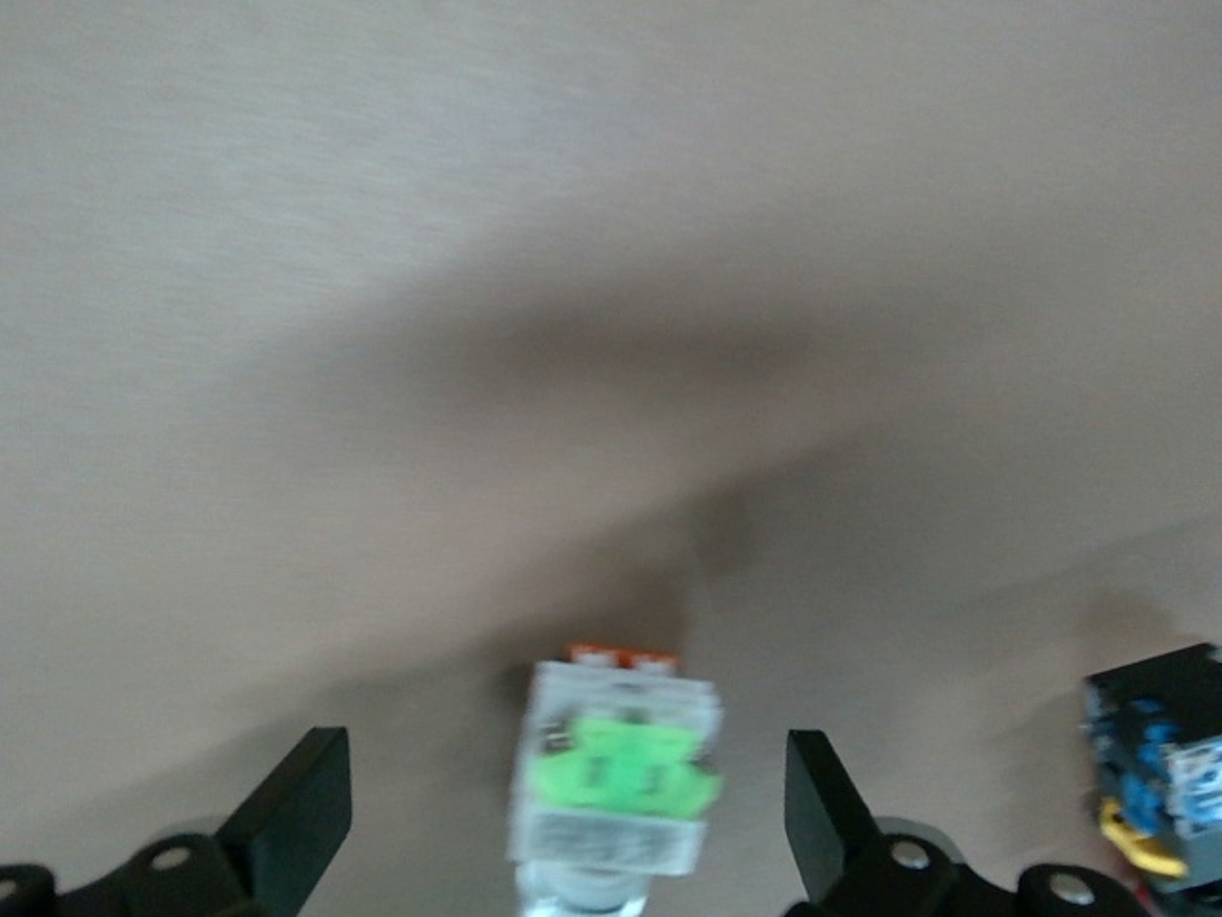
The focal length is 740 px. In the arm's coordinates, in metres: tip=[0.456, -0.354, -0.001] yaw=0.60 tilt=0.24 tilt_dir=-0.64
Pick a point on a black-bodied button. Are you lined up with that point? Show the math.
Black-bodied button: pixel (1163, 755)
Where the gripper would land: (570, 746)
Offset right in the picture ≈ 0.133 m
Offset up in the picture ≈ -0.005 m
Picture right, in the arm's axes = (cos(yaw), sin(yaw)) = (cos(0.60), sin(0.60)) = (0.825, 0.565)
Picture up, in the arm's axes = (-sin(yaw), cos(yaw)) = (-0.565, 0.825)
Move = offset right × picture right + offset up × picture up = 0.133 × (0.825, 0.565) + (-0.005) × (-0.565, 0.825) = (0.113, 0.071) m
Goal = tip + move = (0.456, -0.354) + (0.113, 0.071) = (0.569, -0.283) m
Distance to move = √(0.113² + 0.071²) = 0.133 m
Lined up (within 0.02 m)? 0.133 ≥ 0.02, so no
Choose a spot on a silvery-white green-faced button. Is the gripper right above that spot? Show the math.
Silvery-white green-faced button: pixel (615, 774)
Where the gripper would land: (570, 746)
Offset right in the picture ≈ 0.010 m
Offset up in the picture ≈ 0.005 m, ignoring height (the point only appears below the landing spot because of the viewpoint)
Picture right, in the arm's axes = (cos(yaw), sin(yaw)) = (cos(0.60), sin(0.60)) = (0.825, 0.565)
Picture up, in the arm's axes = (-sin(yaw), cos(yaw)) = (-0.565, 0.825)
Move = offset right × picture right + offset up × picture up = 0.010 × (0.825, 0.565) + 0.005 × (-0.565, 0.825) = (0.005, 0.010) m
Goal = tip + move = (0.456, -0.354) + (0.005, 0.010) = (0.461, -0.344) m
Distance to move = √(0.005² + 0.010²) = 0.011 m
Lined up (within 0.02 m)? 0.011 < 0.02, so yes
